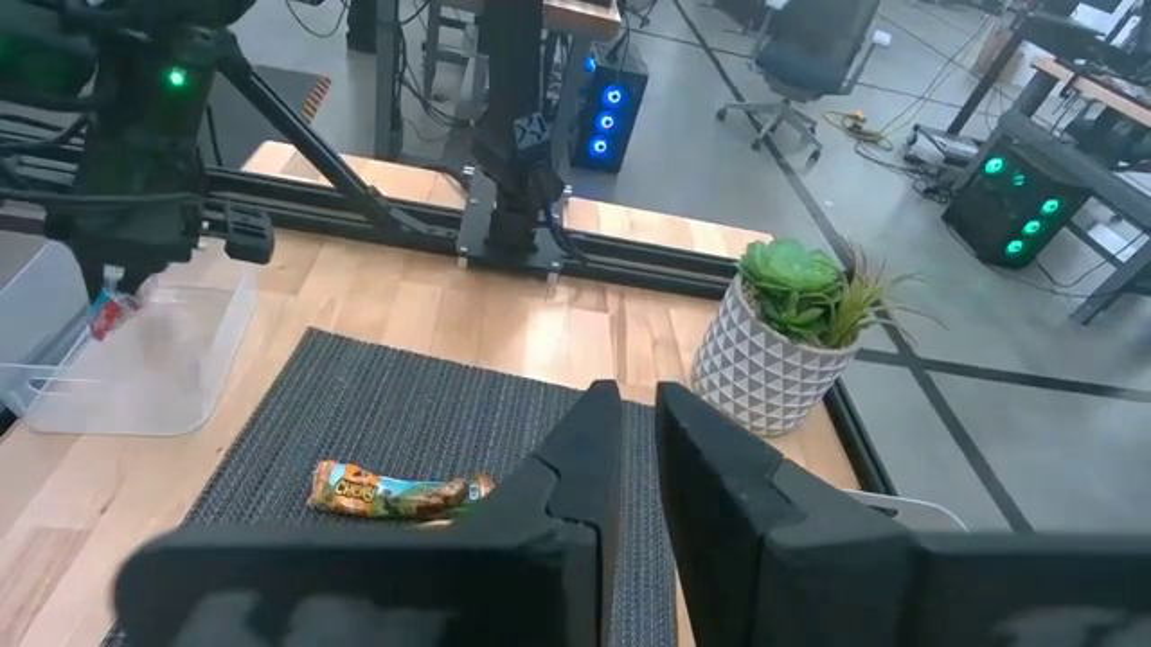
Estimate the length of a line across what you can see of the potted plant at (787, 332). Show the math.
Physical size ≈ 12.1 cm
Endpoints: (723, 300), (847, 362)
Apparent size = sqrt((847 - 723)^2 + (362 - 300)^2) = 139 px
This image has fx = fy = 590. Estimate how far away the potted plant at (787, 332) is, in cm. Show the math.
Distance = focal length * physical size / apparent size = 590 * 12.1 / 139 = 51.4 cm
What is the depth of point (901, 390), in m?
2.126
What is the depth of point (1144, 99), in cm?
259.4
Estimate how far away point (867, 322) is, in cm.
52.3
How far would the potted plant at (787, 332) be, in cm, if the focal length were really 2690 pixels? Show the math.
Distance = focal length * physical size / apparent size = 2690 * 12.1 / 139 = 234.2 cm
